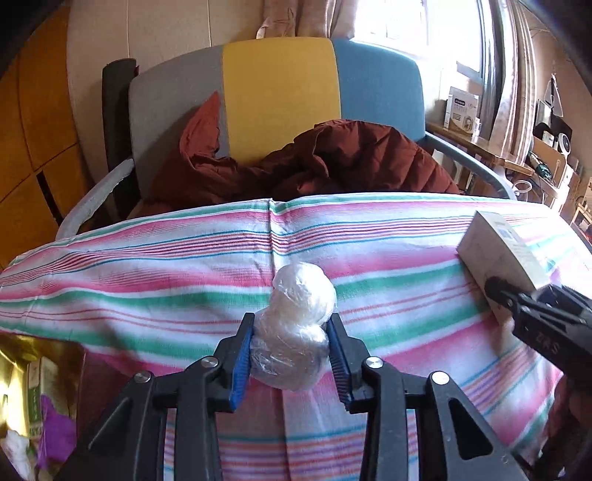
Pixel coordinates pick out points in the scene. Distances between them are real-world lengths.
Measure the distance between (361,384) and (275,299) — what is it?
5.7cm

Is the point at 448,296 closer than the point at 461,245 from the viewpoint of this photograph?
Yes

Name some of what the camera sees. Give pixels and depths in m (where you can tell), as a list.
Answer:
- dark red jacket (352, 159): 0.403 m
- striped cloth (148, 266): 0.187 m
- gold bag (33, 370)
- box (496, 252)

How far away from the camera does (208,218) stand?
0.242 m

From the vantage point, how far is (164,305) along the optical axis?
0.511ft

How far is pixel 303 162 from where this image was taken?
43.4 centimetres

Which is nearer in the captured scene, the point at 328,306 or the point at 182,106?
the point at 328,306

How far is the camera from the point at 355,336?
0.450 feet

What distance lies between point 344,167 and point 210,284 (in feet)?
1.173

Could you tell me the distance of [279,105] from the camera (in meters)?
0.607

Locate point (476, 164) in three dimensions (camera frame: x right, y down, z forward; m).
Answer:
(0.592, -0.299, 0.497)

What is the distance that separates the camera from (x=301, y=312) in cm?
10.1

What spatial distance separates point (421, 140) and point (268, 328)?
0.943 meters

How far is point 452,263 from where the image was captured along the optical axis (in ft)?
0.597

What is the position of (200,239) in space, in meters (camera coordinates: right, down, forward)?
(-0.091, -0.018, 0.215)

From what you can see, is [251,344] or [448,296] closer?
[251,344]

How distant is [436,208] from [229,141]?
642 millimetres

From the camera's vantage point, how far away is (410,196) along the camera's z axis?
276 millimetres
